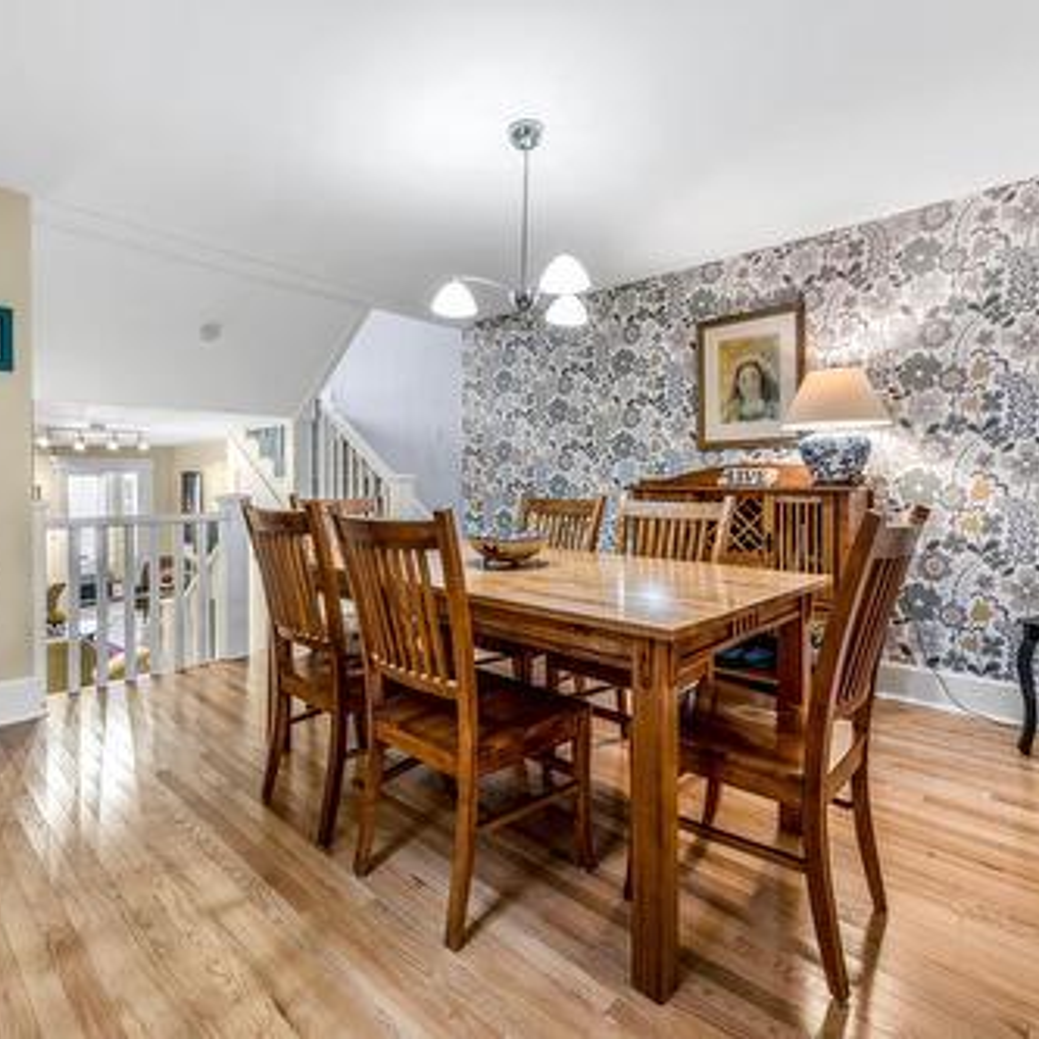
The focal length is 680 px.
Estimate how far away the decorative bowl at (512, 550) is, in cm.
213.7
